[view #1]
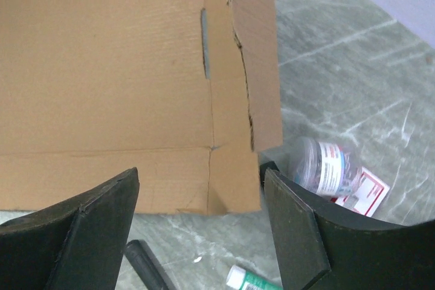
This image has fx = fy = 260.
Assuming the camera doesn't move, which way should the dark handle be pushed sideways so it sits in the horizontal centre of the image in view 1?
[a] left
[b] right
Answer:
b
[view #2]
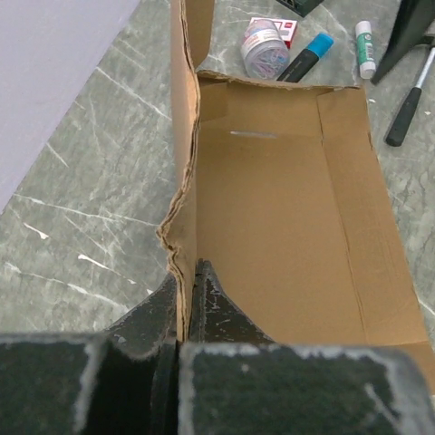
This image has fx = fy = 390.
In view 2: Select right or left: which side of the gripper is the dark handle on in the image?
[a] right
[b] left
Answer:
a
